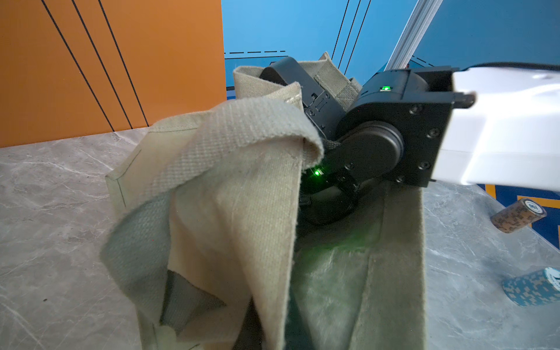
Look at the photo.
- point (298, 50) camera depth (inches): 20.7
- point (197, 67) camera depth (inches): 17.7
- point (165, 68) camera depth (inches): 16.7
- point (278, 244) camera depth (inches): 2.8
